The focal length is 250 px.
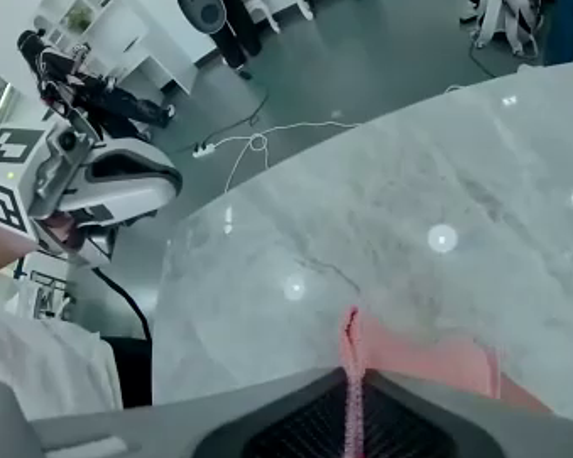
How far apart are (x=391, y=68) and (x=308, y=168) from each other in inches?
60.83

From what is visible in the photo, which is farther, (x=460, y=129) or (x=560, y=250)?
(x=460, y=129)

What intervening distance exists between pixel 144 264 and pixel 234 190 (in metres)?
1.86

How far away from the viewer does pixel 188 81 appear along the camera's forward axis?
271.7 centimetres

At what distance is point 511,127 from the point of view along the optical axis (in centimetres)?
15.9

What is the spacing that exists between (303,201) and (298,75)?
73.96 inches

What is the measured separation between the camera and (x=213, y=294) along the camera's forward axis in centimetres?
26.0

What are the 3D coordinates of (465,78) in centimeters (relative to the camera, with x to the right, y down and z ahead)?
(90.5, -84.3, 104.4)

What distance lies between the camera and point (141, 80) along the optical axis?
8.848 feet

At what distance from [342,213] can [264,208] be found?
8.7 centimetres

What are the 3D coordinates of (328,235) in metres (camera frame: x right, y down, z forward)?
(0.035, 0.006, 0.214)

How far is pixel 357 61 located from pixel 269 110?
682 mm

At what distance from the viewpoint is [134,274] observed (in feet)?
6.23

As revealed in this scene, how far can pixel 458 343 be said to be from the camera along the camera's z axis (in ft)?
0.43

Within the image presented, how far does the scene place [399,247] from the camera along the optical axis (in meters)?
0.18

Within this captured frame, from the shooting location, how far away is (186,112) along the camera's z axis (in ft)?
8.06

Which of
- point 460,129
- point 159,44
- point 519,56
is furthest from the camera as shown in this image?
point 159,44

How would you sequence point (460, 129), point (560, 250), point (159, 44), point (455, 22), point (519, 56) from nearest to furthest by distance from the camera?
point (560, 250), point (460, 129), point (519, 56), point (455, 22), point (159, 44)

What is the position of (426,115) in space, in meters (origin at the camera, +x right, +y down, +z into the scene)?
(0.128, -0.112, 0.209)

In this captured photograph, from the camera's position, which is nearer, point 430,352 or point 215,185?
point 430,352

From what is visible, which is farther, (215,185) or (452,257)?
(215,185)

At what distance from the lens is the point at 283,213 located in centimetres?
25.2

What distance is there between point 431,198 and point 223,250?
209 millimetres
